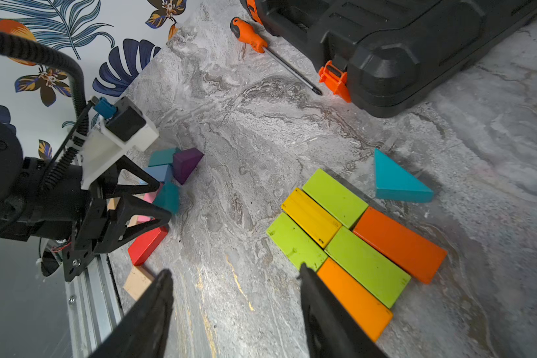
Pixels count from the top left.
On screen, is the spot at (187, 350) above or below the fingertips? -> below
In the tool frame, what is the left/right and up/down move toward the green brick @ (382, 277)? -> right: 0.121 metres; down: 0.081 metres
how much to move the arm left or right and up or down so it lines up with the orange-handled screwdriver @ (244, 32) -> right: 0.009 metres; up: 0.096 metres
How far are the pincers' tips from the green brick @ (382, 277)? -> 0.159 metres
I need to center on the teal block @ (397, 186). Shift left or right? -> right
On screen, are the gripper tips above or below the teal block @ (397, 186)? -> below
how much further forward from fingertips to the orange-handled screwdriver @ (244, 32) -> 0.400 metres
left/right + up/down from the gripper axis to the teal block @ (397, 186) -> right: 0.141 metres; down: 0.022 metres
